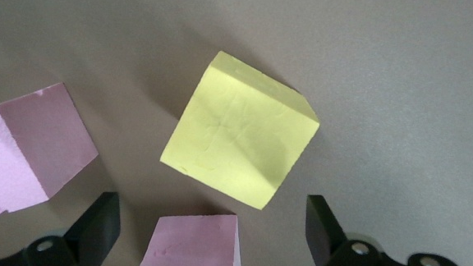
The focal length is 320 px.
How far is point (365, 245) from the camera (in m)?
0.104
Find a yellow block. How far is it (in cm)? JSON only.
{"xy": [239, 128], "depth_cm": 16.1}
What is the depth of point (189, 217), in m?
0.244
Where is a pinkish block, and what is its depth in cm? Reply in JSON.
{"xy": [191, 251], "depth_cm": 20.9}
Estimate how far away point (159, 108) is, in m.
0.225
